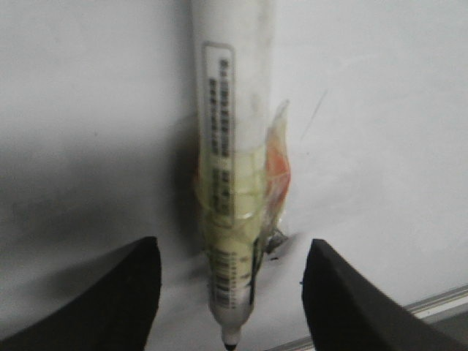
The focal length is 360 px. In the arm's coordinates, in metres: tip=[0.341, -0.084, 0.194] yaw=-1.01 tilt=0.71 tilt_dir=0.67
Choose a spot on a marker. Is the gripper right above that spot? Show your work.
Marker: at (232, 31)
Where the gripper would land: (233, 263)
Gap right in the picture ≈ 0.003 m
Gap up in the picture ≈ 0.033 m
Picture right, in the arm's axes = (cos(yaw), sin(yaw)) = (cos(-1.01), sin(-1.01)) = (0.532, -0.847)
Picture up, in the arm's axes = (-sin(yaw), cos(yaw)) = (0.847, 0.532)
Move = gap right × picture right + gap up × picture up = 0.003 × (0.532, -0.847) + 0.033 × (0.847, 0.532) = (0.030, 0.015) m
New position = tip + move = (0.341, -0.084) + (0.030, 0.015) = (0.371, -0.069) m
Length of the move = √(0.030² + 0.015²) = 0.034 m
Lined up (within 0.02 m)? 0.034 ≥ 0.02, so no
